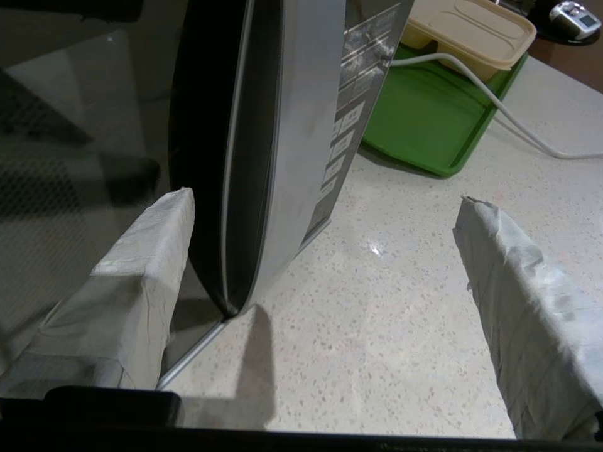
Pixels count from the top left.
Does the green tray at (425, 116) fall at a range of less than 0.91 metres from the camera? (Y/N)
Y
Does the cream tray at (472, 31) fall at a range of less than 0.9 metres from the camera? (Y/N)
Y
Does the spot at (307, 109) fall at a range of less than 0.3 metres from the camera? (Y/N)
Y
